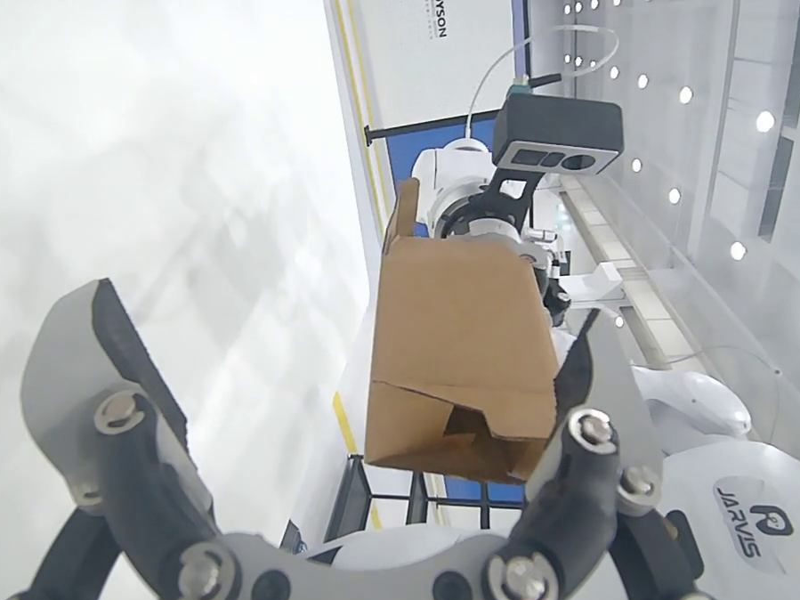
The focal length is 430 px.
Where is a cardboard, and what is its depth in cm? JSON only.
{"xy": [461, 391], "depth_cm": 16.4}
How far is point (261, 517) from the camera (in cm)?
41.5
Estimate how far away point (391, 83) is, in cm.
290.2
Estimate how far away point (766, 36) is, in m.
3.497
